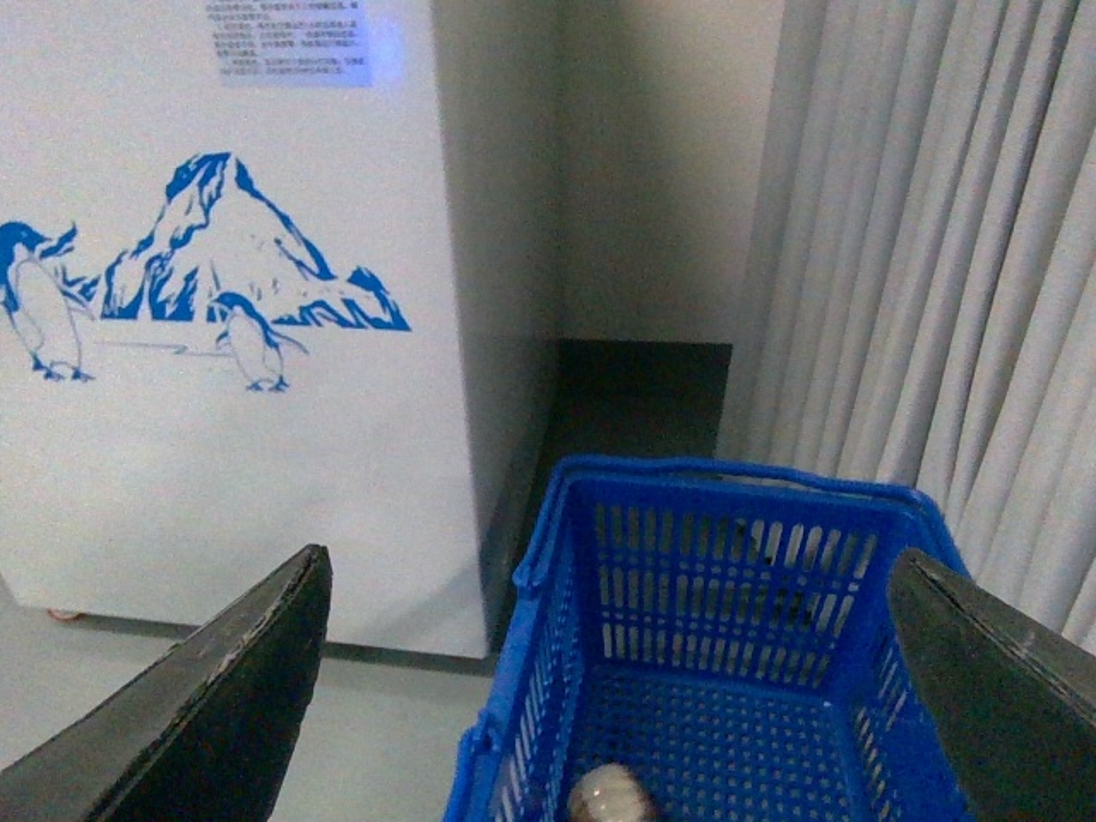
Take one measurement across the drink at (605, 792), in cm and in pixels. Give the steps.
Real size ≈ 6.5 cm
Edge pixels: (571, 792), (646, 792)
Size in pixels = 646 − 571 = 75 px
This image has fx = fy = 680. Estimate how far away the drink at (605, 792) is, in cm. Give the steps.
Depth = focal length × real size ÷ size in pixels = 680 × 6.5 ÷ 75 = 58.9 cm
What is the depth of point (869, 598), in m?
0.556
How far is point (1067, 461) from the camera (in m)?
0.407
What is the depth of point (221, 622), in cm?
8.0
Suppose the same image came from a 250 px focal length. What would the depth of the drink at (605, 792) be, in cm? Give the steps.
Depth = focal length × real size ÷ size in pixels = 250 × 6.5 ÷ 75 = 21.7 cm
